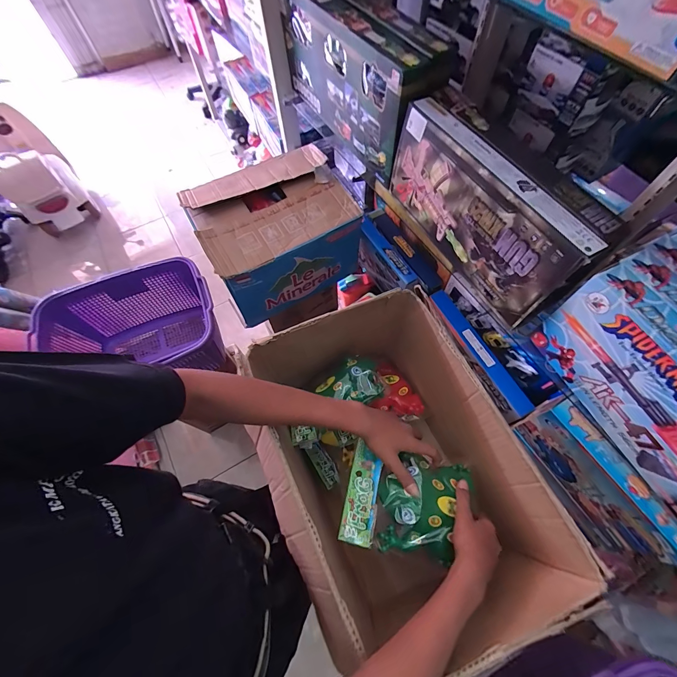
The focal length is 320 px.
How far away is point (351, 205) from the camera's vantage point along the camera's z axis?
0.804 meters

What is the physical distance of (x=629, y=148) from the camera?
28.19 inches

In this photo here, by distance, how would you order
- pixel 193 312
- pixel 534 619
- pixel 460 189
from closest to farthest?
pixel 534 619 → pixel 460 189 → pixel 193 312

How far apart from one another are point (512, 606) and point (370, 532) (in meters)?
0.187

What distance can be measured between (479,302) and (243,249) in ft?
1.871

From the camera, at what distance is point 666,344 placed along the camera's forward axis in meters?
0.403

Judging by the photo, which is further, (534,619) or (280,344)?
(280,344)

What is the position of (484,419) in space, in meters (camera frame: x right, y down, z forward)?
(0.222, 0.124, 0.489)

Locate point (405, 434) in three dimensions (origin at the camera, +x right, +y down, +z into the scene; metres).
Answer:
(0.104, 0.149, 0.501)

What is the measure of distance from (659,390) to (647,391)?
0.050ft

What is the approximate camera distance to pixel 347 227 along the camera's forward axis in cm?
81.0

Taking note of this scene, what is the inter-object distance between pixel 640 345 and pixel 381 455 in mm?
382

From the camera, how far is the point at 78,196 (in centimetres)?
174.7

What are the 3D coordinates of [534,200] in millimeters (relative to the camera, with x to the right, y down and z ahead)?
(306, -217, 502)

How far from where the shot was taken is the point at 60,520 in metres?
0.209

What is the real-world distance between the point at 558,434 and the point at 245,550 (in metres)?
0.568

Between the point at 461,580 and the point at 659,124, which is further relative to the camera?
the point at 659,124

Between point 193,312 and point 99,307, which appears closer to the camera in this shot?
point 99,307

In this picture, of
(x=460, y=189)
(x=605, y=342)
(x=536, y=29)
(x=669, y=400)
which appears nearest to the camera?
(x=669, y=400)

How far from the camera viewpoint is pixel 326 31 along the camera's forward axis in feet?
2.359

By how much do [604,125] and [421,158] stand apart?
0.439m

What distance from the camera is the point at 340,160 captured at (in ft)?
3.491

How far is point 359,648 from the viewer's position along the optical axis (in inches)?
13.79
